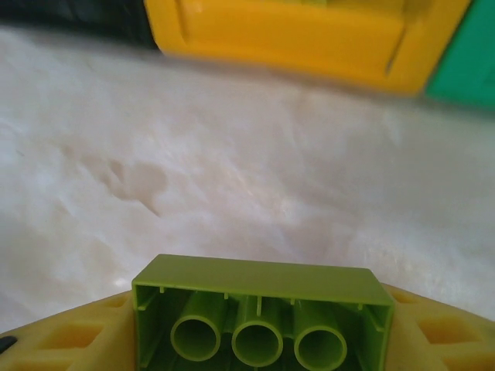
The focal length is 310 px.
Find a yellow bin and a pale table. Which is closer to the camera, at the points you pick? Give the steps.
Yellow bin: at (294, 35), depth ≈ 12.4 cm
Pale table: at (232, 178), depth ≈ 17.0 cm
Comparison: 12.4 < 17.0
Closer: yellow bin
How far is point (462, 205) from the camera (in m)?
0.147
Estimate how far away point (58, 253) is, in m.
0.193
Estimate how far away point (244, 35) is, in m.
0.129
